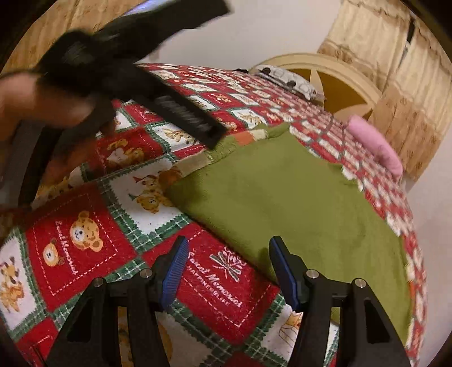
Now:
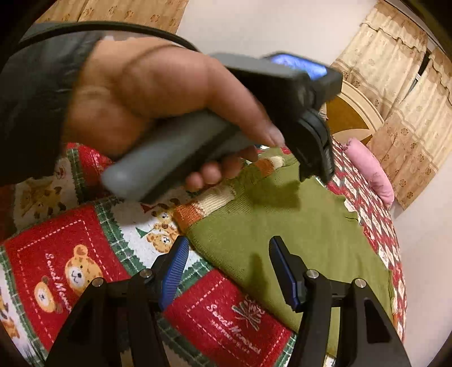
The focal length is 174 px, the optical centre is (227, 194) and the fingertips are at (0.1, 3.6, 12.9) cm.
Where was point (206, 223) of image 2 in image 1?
[185, 184]
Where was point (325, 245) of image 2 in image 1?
[321, 209]
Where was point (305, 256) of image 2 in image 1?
[299, 220]
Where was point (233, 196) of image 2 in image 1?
[210, 160]
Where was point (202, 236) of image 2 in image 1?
[182, 196]
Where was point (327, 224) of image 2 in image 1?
[323, 191]
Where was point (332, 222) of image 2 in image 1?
[328, 189]
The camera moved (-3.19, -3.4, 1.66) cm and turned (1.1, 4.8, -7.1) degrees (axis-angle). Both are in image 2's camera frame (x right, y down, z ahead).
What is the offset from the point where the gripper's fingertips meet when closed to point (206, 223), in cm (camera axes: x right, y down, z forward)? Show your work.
Match in image 1: (185, 184)
Lens distortion: small
Without the rotation = (185, 184) rotated by (-1.1, -4.8, 7.1) degrees = (171, 181)
Disparity in y = 181 - 223 = -42 px
Pixels from centre = 181 - 194 = -13 px
Depth = (focal length * move down - pixels from centre * move ahead) / disparity = (174 * (-3.4) - (-13) * 1.66) / (-42) = (-591.6 - (-21.58)) / (-42) = -570.02 / (-42) = 13.6 cm
Right of the camera = (x - centre x) * depth / focal length = (206 - 227) * 13.6 / 174 = -1.6 cm
Down from the camera = (y - centre y) * depth / focal length = (223 - 194) * 13.6 / 174 = 2.3 cm
Offset = (right, down, depth) - fingertips = (-1.6, 2.3, 13.6) - (0.1, 3.6, 12.9) = (-1.7, -1.3, 0.7) cm
Between the fingers? maybe
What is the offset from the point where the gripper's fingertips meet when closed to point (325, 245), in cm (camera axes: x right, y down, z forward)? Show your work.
Match in image 1: (321, 209)
Lens distortion: too large to triangulate
Depth: about 18.3 cm
Right of the camera: about 12.1 cm
Down from the camera: about 6.3 cm
Offset = (right, down, depth) - fingertips = (12.1, 6.3, 18.3) - (0.1, 3.6, 12.9) = (12.0, 2.7, 5.4) cm
Between the fingers? no
